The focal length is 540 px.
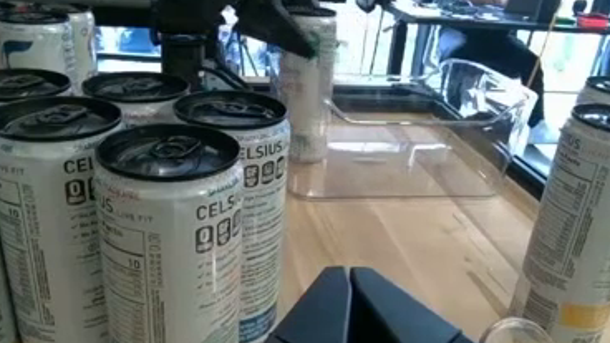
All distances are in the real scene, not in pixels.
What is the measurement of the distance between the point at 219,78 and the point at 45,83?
525 millimetres

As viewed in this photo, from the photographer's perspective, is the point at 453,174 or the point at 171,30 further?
the point at 171,30

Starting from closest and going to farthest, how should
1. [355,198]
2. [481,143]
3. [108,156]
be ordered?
[108,156] → [355,198] → [481,143]

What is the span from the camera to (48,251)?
0.217 m

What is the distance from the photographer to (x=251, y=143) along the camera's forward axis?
0.238 metres

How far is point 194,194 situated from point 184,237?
0.056 ft

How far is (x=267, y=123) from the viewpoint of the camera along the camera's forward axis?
0.795ft

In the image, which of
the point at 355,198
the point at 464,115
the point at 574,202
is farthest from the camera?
the point at 464,115

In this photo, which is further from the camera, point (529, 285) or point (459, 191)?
point (459, 191)

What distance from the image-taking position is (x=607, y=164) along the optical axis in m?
0.280

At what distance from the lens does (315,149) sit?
0.586 m

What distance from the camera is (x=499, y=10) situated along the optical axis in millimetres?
2777

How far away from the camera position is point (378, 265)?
42.3 centimetres

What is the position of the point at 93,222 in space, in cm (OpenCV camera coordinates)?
(-8.7, 2.1, 22.0)

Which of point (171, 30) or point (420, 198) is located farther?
point (171, 30)

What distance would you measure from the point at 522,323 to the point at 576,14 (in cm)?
291.6

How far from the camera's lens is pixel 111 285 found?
0.210 m

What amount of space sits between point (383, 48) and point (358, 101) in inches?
90.68

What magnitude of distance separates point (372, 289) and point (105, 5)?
3.944ft

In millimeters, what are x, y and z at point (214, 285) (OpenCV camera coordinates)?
(-35, 45, 208)

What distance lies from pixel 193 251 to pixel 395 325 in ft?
0.429

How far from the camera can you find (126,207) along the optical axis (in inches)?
7.41

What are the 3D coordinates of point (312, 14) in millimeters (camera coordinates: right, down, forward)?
(8, -158, 550)
